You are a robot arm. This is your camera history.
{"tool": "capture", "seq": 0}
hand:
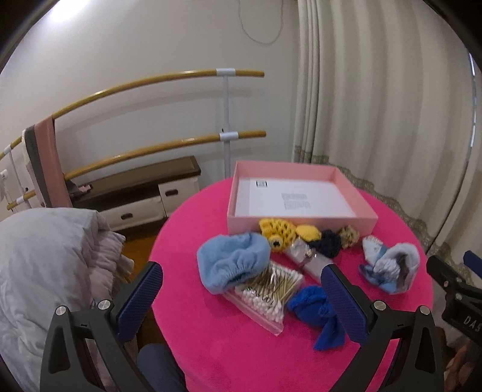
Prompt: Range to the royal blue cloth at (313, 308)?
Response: roughly 245 millimetres

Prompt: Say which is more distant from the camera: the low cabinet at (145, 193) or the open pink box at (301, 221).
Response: the low cabinet

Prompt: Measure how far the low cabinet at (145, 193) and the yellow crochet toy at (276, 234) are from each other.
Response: roughly 1196 millimetres

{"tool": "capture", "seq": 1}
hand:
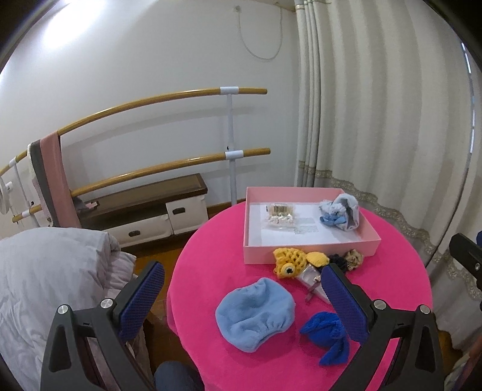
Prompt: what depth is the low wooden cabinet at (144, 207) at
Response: roughly 1227 millimetres

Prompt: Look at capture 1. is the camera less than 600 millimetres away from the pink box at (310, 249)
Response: yes

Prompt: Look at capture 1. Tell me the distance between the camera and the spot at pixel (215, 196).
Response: roughly 1790 millimetres

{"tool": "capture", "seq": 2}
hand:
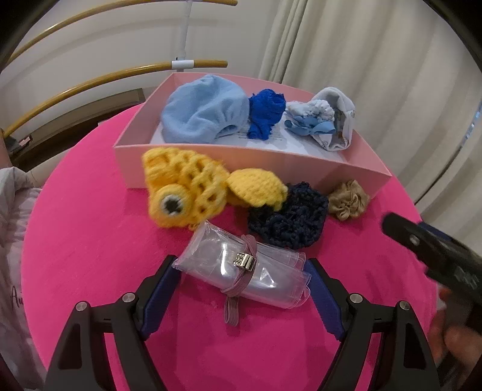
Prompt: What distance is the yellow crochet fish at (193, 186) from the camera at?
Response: roughly 121 millimetres

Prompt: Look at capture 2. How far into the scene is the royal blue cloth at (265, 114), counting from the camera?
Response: roughly 234 millimetres

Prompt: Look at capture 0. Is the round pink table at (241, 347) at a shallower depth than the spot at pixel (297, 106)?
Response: yes

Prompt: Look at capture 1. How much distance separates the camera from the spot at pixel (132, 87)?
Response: roughly 1023 millimetres

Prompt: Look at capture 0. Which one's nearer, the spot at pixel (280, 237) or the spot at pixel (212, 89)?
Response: the spot at pixel (280, 237)

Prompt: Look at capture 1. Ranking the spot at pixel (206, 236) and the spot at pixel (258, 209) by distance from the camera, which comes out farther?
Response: the spot at pixel (258, 209)

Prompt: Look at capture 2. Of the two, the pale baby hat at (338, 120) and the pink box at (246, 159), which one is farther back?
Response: the pale baby hat

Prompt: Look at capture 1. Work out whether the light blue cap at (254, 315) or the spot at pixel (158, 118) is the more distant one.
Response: the spot at pixel (158, 118)

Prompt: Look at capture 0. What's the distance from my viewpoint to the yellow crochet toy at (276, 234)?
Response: roughly 372 millimetres

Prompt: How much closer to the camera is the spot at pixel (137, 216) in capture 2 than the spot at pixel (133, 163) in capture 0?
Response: 1195 millimetres

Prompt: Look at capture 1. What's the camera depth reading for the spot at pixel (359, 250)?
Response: roughly 352 millimetres

